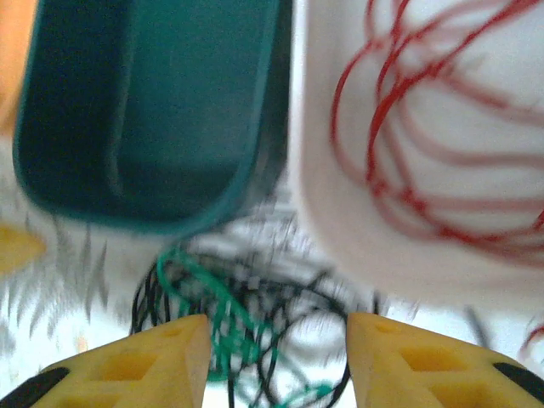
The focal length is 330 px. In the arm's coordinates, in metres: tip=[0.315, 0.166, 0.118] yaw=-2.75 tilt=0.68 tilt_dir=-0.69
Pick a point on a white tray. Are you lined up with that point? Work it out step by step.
White tray: at (375, 255)
Where the gripper would land if lowered straight down: (341, 290)
Error right in the image ≈ 0.020 m
Error up in the image ≈ 0.019 m
Image right, in the arm's axes = (cos(yaw), sin(yaw)) = (cos(-2.75), sin(-2.75)) = (-0.924, -0.382)
Image up, in the arm's axes = (-sin(yaw), cos(yaw)) = (0.382, -0.924)
Move = error right × image right + error up × image up = 0.020 × (-0.924, -0.382) + 0.019 × (0.382, -0.924) = (-0.011, -0.025) m
New position = tip + move = (0.315, 0.166) + (-0.011, -0.025) = (0.304, 0.141) m
Distance to move = √((-0.011)² + (-0.025)²) = 0.027 m
Lined up (within 0.02 m)? 0.027 ≥ 0.02, so no
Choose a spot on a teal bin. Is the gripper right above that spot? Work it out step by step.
Teal bin: at (151, 127)
Where the gripper would land if lowered straight down: (341, 290)
Error right in the image ≈ -0.132 m
Error up in the image ≈ 0.116 m
Image right, in the arm's axes = (cos(yaw), sin(yaw)) = (cos(-2.75), sin(-2.75)) = (-0.924, -0.382)
Image up, in the arm's axes = (-sin(yaw), cos(yaw)) = (0.382, -0.924)
Move = error right × image right + error up × image up = -0.132 × (-0.924, -0.382) + 0.116 × (0.382, -0.924) = (0.166, -0.057) m
New position = tip + move = (0.315, 0.166) + (0.166, -0.057) = (0.481, 0.109) m
Distance to move = √(0.166² + (-0.057)²) = 0.176 m
Lined up (within 0.02 m)? 0.176 ≥ 0.02, so no
